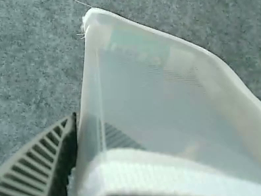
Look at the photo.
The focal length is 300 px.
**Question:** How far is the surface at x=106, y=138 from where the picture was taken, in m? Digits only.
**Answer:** 0.115

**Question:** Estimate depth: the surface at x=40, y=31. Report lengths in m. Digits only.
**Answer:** 0.260

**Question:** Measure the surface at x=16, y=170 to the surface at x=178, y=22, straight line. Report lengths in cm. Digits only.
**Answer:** 23.2

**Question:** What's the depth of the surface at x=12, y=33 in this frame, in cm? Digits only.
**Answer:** 25.4

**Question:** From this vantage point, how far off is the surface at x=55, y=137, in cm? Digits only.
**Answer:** 12.1

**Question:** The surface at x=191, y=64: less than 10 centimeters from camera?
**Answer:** no

